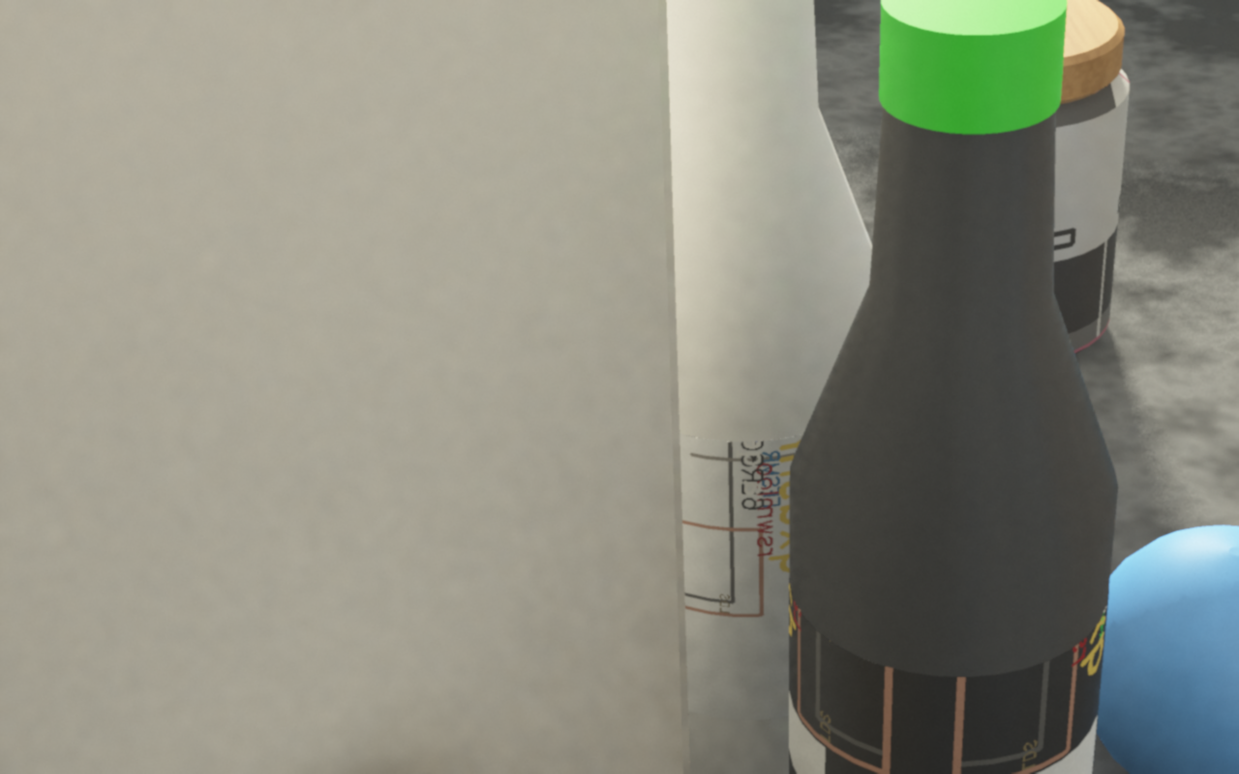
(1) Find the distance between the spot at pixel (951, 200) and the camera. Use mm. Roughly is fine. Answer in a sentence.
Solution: It's 363 mm away.
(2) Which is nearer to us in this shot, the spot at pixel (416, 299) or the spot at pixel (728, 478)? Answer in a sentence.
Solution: The spot at pixel (416, 299) is closer to the camera.
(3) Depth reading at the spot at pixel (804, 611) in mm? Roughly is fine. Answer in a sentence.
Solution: I'd estimate 410 mm.
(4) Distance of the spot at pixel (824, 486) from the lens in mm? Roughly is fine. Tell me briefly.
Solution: 395 mm from the camera.
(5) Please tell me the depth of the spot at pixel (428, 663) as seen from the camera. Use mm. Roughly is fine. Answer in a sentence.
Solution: Its depth is about 393 mm.
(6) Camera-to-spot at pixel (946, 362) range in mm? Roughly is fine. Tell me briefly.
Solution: Roughly 376 mm from the viewpoint.
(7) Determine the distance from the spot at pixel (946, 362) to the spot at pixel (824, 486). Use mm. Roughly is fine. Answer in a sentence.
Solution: It's about 35 mm.
